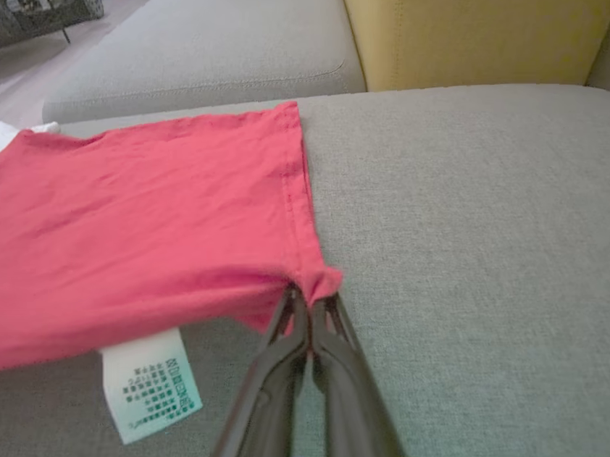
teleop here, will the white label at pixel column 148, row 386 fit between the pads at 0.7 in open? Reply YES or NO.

NO

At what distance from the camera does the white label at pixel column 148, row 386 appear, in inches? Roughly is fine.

Roughly 7 in from the viewpoint.

